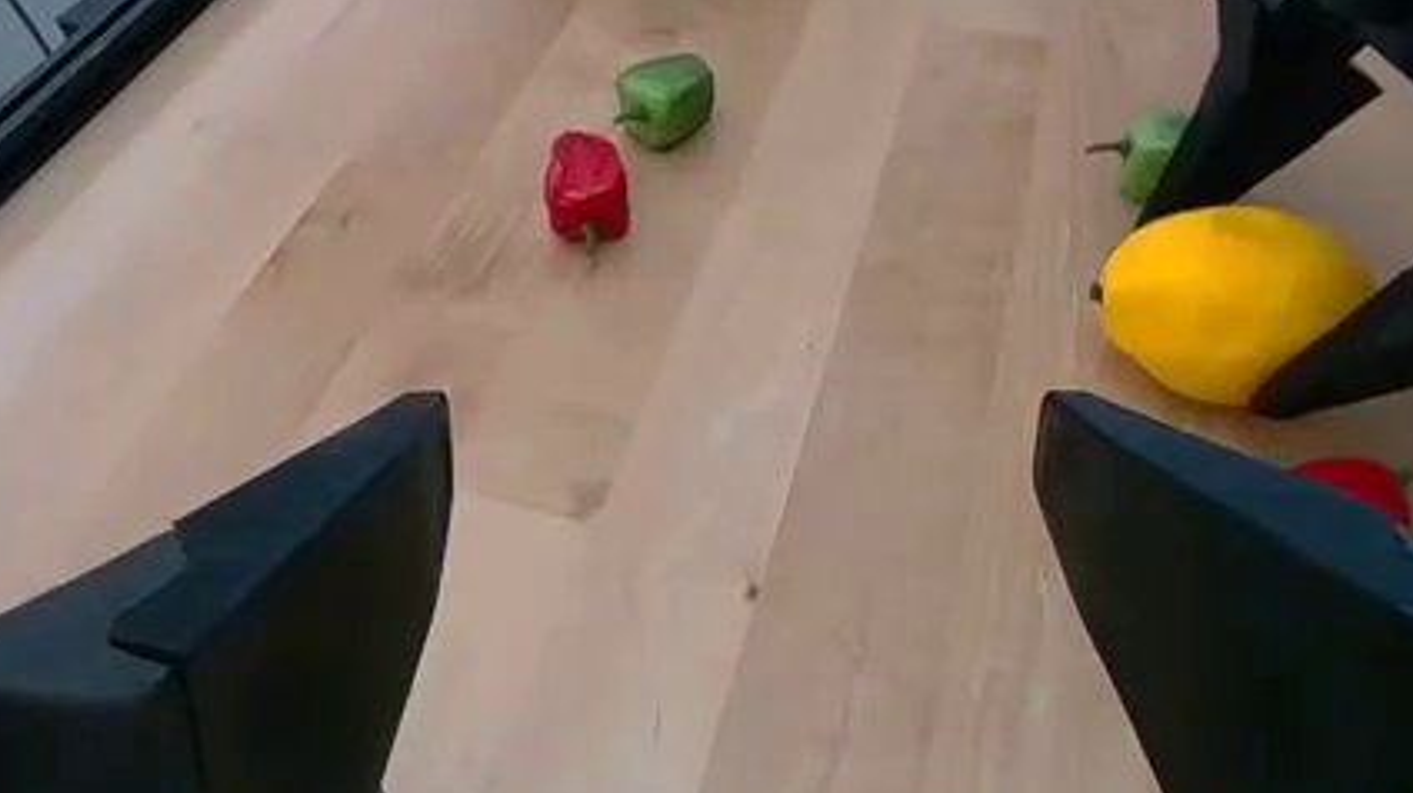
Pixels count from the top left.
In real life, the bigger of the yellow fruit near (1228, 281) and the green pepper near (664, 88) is the yellow fruit.
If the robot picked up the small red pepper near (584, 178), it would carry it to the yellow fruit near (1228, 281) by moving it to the right in the frame.
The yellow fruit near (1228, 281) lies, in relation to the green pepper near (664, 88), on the right side of it in the image.
